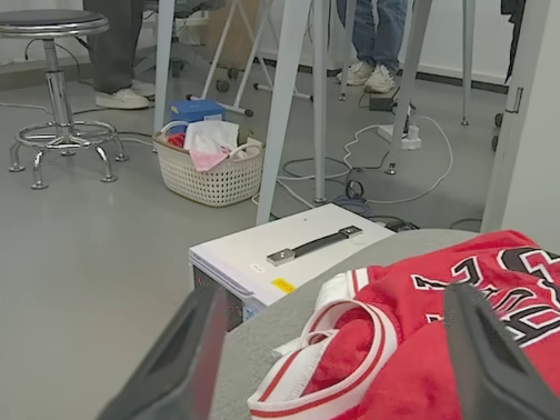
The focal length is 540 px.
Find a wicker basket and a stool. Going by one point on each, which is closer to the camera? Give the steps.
Wicker basket: at (220, 187), depth ≈ 142.3 cm
Stool: at (68, 135), depth ≈ 163.1 cm
Depths: 142.3 < 163.1
Closer to the camera: wicker basket
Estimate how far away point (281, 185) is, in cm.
162.7
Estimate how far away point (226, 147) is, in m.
1.416
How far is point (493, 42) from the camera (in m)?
2.894
